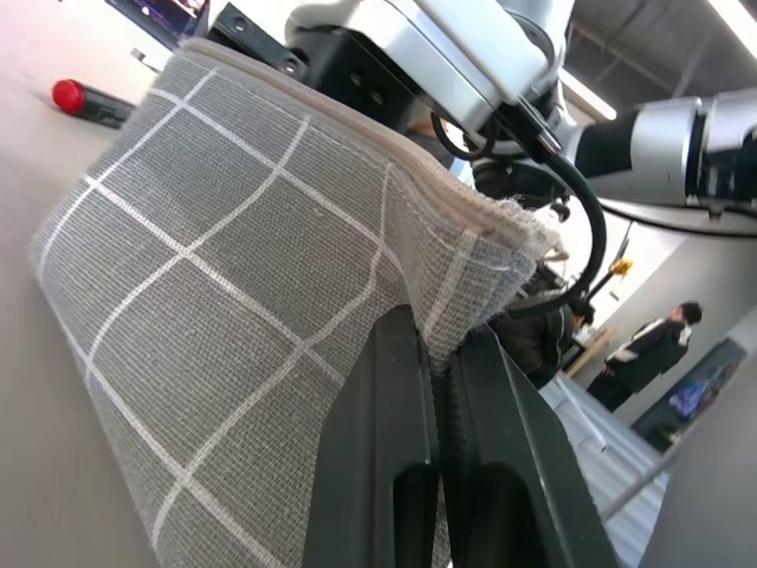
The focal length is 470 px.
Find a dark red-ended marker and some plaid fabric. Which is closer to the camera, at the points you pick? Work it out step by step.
Dark red-ended marker: pixel (77, 99), depth: about 27.5 cm
Plaid fabric: pixel (219, 266), depth: about 11.9 cm
Depths: 11.9 < 27.5
Answer: plaid fabric
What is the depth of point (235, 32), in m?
0.17
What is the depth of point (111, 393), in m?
0.11
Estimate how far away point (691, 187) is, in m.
0.29
